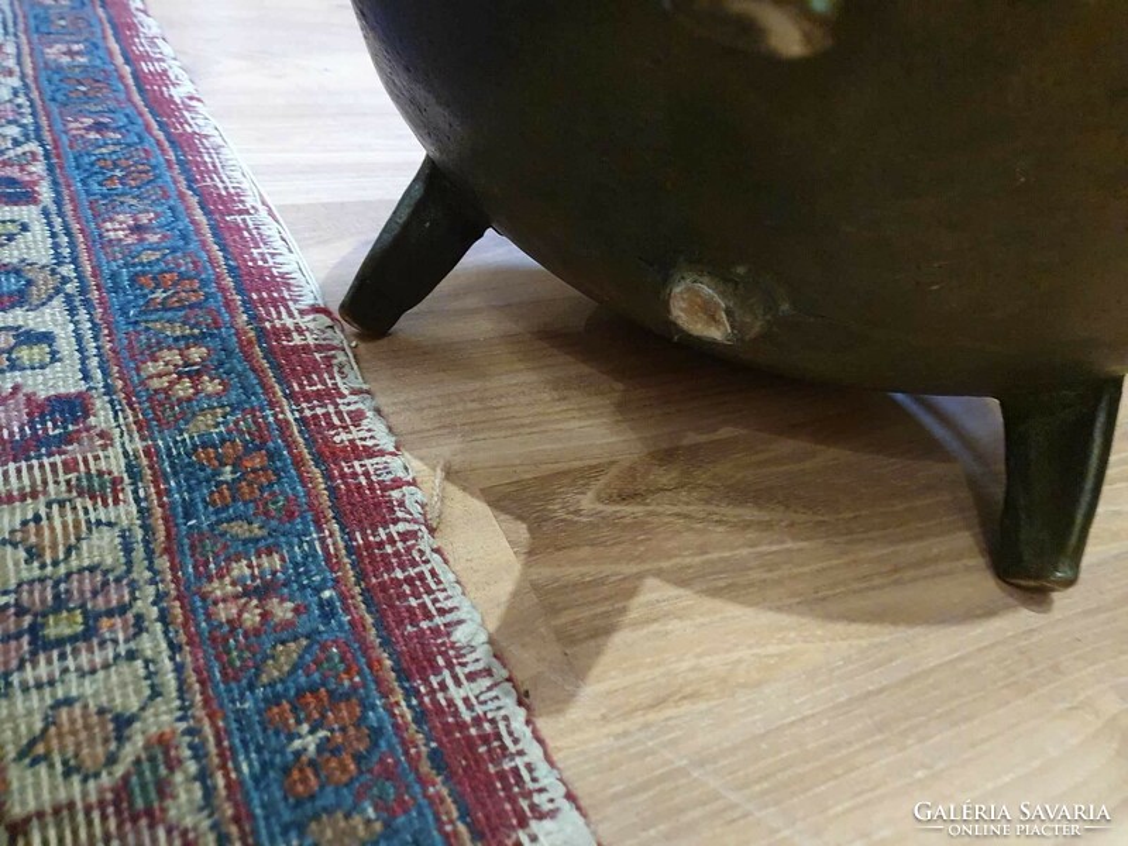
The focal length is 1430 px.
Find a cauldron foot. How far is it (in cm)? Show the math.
Position in the image: (1052, 481)
Edges: (1030, 588), (1077, 385)
Span in the image = √((1077 - 1030)² + (588 - 385)²) = 208 px
Physical span ≈ 6.0 cm
Depth = focal length · physical span / span in the image = 1430 · 6.0 / 208 = 41.2 cm
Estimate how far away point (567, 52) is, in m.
0.348
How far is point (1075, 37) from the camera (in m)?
0.304
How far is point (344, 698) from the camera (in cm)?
35.1
